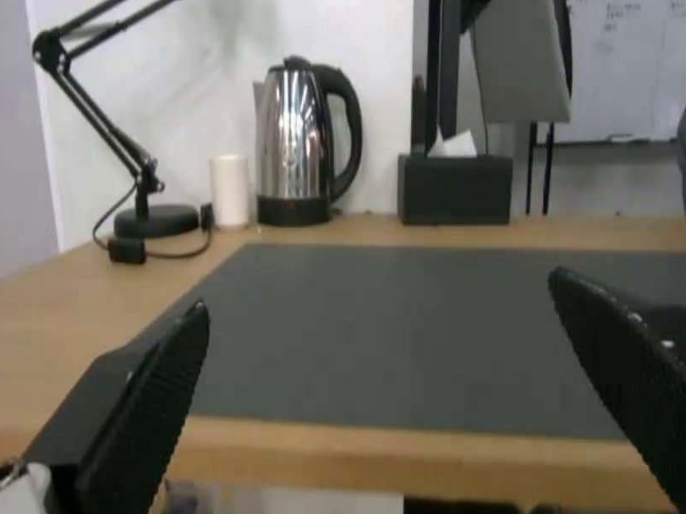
Q1. is point (381, 345) behind point (274, 126) depth-wise
A1. no

Q2. For this image, determine the depth of point (577, 159). (Unit: inches)
A2. roughly 103.7 in

Q3. closer one? point (668, 68) / point (454, 266)
A3. point (454, 266)

Q4. I want the one farther from the camera, point (648, 18) or point (205, 167).
A4. point (648, 18)

Q5. Please determine how far apart point (668, 68) and point (205, 167) are. (Unit: inches)
A5. roughly 105.2 in

